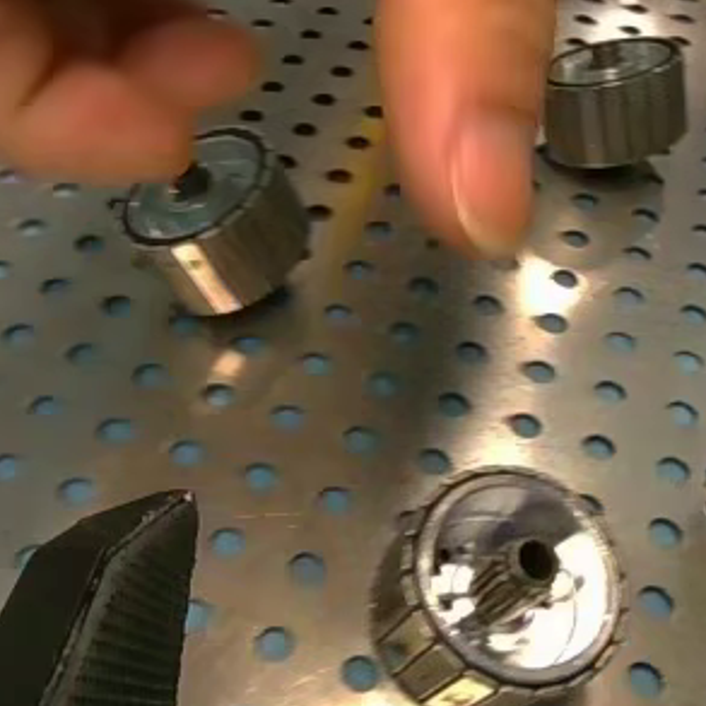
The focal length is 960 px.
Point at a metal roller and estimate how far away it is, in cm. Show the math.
Location: (225, 230)
Edge pixels: (159, 274), (285, 176)
Apparent size = √((285 - 159)² + (274 - 176)²) = 160 px
Real size ≈ 3.5 cm
Distance from the camera = focal length × real size / apparent size = 960 × 3.5 / 160 = 21.0 cm
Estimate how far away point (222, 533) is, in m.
0.18
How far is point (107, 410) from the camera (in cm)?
19.7
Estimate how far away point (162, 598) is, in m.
0.09
